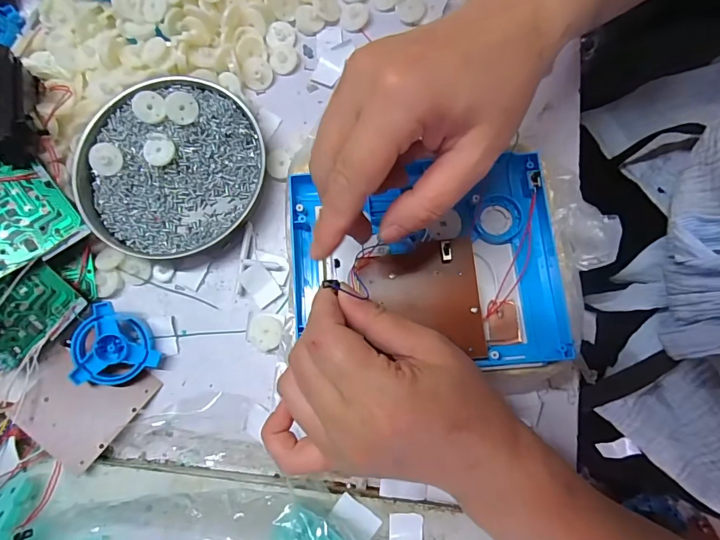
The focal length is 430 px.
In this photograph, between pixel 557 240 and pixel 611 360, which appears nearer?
pixel 557 240

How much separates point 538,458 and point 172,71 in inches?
13.78

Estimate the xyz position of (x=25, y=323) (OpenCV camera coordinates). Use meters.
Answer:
(-0.229, 0.037, 0.295)

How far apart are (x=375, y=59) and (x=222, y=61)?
20.8cm

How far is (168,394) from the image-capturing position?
0.302 meters

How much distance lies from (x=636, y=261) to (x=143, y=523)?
1.317 feet

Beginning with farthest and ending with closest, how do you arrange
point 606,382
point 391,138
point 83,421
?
point 606,382 > point 83,421 > point 391,138

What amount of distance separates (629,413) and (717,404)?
57 mm

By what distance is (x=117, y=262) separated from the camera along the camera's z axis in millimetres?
313

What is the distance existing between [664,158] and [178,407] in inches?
16.82

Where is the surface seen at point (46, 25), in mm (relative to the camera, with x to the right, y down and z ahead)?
(-253, -197, 347)

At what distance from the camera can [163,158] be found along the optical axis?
321mm

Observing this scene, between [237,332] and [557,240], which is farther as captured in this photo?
[237,332]

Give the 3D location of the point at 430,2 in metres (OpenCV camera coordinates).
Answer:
(0.056, -0.213, 0.343)

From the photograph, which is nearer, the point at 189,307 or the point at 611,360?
the point at 189,307

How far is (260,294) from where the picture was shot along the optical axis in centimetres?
31.0

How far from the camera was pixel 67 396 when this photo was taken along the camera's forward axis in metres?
0.294

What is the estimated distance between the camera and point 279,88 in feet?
1.123

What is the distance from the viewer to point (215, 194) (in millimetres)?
327

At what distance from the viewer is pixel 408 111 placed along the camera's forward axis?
169mm

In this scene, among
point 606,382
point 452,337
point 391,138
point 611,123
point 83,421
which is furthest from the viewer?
point 611,123

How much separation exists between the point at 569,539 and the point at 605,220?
17.7 cm

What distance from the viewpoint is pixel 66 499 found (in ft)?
0.900
